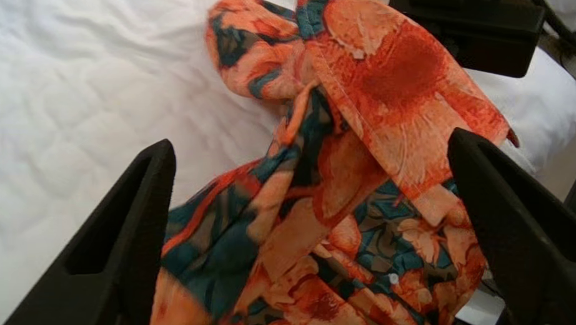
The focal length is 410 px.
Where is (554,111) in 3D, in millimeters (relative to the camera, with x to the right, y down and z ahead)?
(387, -74, 597)

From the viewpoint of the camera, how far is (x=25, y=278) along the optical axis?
429 mm

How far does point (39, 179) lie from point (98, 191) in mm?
69

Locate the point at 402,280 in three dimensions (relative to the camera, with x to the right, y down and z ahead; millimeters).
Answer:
(140, 144, 498)

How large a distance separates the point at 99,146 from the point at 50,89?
98 millimetres

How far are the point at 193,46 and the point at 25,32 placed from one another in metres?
0.22

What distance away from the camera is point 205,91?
0.52 metres

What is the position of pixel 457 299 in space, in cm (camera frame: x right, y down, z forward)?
(21.8, 17.5, 52.5)

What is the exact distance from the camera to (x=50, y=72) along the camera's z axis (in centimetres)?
49.6

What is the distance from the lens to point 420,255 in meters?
0.51

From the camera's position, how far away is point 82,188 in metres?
0.46

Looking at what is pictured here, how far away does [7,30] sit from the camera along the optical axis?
0.53 meters

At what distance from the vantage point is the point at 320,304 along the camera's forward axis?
452 mm

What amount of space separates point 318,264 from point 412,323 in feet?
0.43

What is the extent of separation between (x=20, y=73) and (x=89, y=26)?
0.10 m

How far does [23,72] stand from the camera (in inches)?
19.41

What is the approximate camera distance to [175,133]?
0.50 metres

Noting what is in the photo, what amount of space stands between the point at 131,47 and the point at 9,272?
0.990 feet
